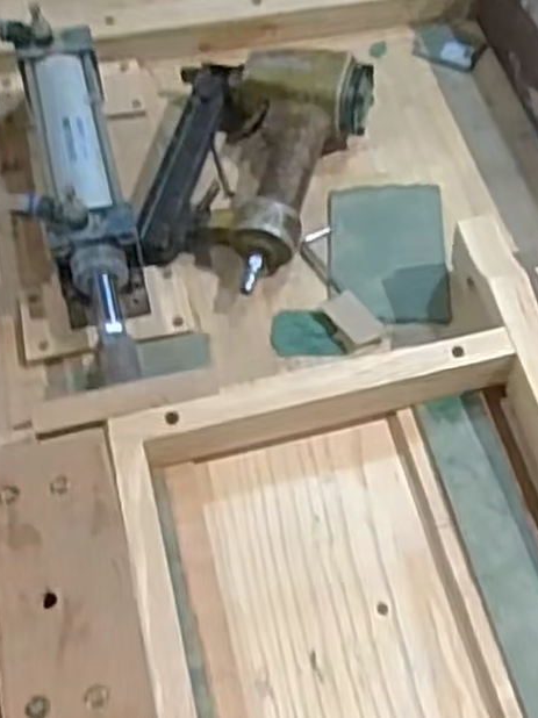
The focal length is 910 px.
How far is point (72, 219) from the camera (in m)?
0.632
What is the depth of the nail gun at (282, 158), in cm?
72.2
